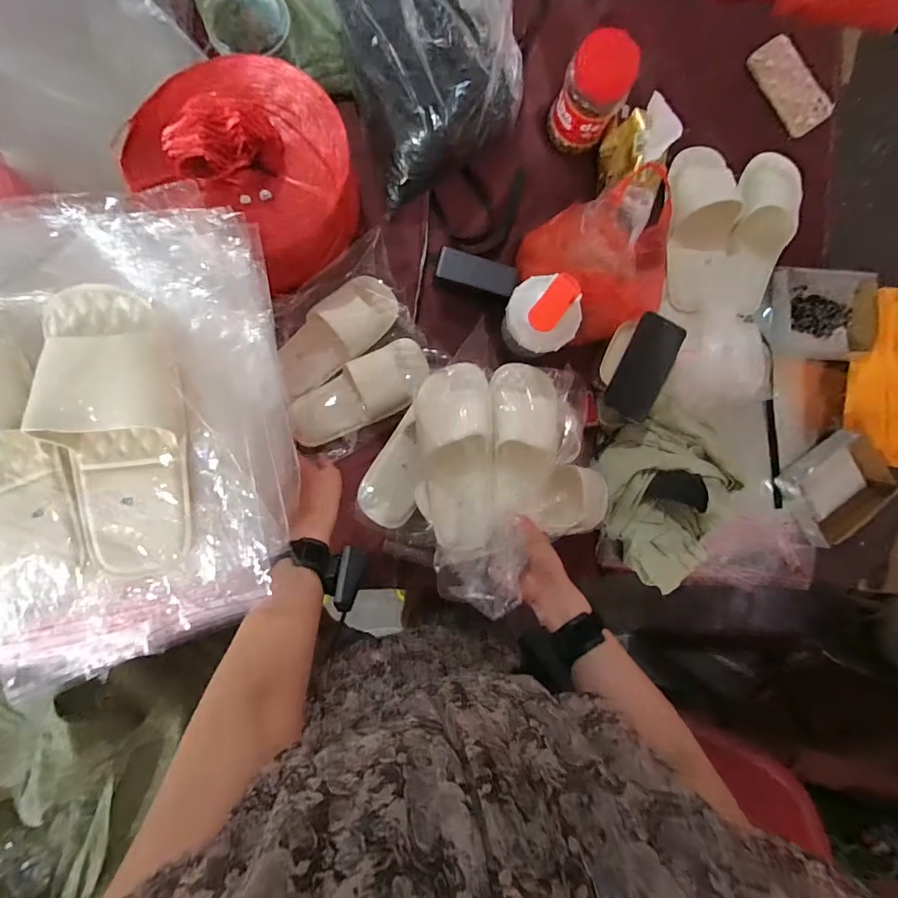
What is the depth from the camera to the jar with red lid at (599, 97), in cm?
67.4
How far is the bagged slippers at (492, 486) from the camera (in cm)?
55.8
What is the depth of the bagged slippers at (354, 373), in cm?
67.6
